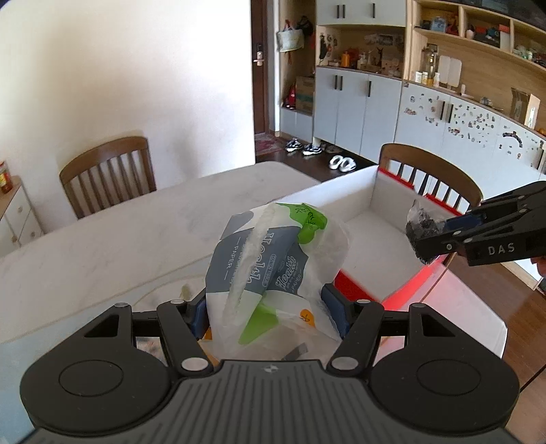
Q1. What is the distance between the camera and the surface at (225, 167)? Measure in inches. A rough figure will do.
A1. Roughly 56 inches

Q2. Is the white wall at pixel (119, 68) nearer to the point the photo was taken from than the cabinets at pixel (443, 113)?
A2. Yes

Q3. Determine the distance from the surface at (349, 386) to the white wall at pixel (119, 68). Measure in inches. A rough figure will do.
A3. Roughly 50 inches

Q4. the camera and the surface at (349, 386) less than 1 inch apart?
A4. No

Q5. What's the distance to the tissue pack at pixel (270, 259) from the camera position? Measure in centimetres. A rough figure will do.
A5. Roughly 12 centimetres

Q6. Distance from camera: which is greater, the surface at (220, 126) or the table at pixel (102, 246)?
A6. The surface at (220, 126)

